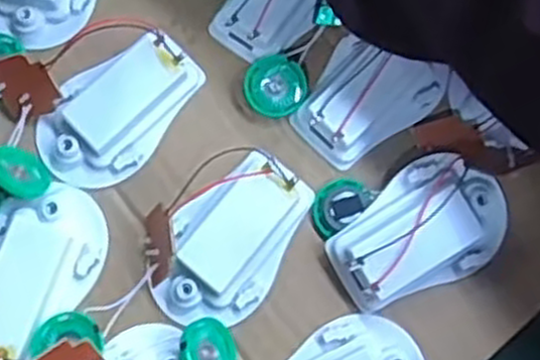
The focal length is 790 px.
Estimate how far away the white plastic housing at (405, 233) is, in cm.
34.2
